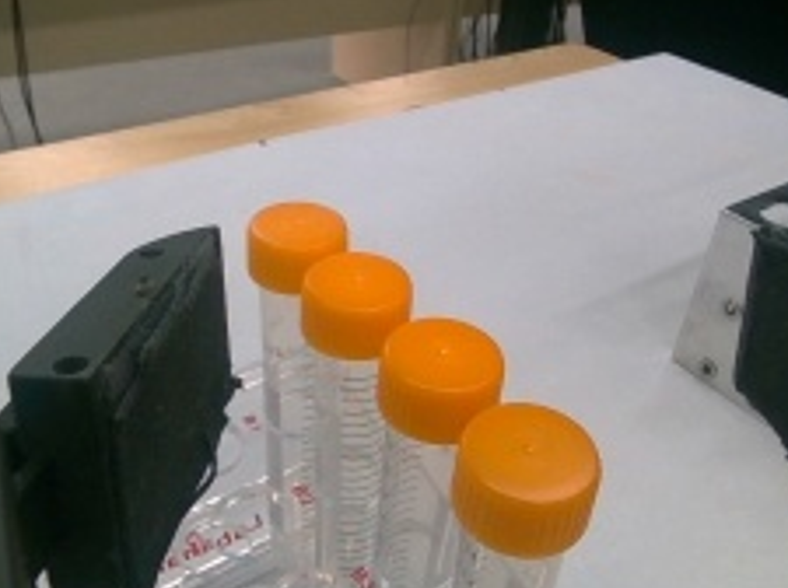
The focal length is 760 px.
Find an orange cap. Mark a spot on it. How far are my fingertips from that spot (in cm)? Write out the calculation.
Where the fingertips would meet: at (473, 279), depth ≈ 11.2 cm
Orange cap: at (527, 474), depth ≈ 10.6 cm
Ahead = object depth - fingertip depth = 10.6 - 11.2 = -0.6 cm
Right of the fingertips ≈ 0.7 cm
Down from the fingertips ≈ 2.7 cm
Total distance = √(ahead² + right² + down²) = √((-0.6)² + 0.7² + 2.7²) = 2.9 cm
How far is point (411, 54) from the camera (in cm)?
192.7
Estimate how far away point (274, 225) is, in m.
0.158
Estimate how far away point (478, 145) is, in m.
0.491
